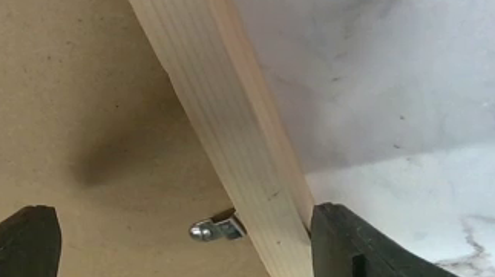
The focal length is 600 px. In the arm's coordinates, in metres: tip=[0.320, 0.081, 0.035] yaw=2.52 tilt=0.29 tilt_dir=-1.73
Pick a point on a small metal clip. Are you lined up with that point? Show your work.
Small metal clip: at (222, 227)
Where the gripper would land: (194, 172)
Offset right in the image ≈ 0.008 m
Offset up in the image ≈ -0.018 m
Image right, in the arm's axes = (cos(yaw), sin(yaw)) = (cos(2.52), sin(2.52)) = (-0.813, 0.582)
Image up, in the arm's axes = (-sin(yaw), cos(yaw)) = (-0.582, -0.813)
Move = offset right × image right + offset up × image up = 0.008 × (-0.813, 0.582) + (-0.018) × (-0.582, -0.813) = (0.004, 0.019) m
Target = tip + move = (0.320, 0.081) + (0.004, 0.019) = (0.324, 0.100) m
Distance to move = √(0.004² + 0.019²) = 0.019 m
Lined up (within 0.02 m)? 0.019 < 0.02, so yes
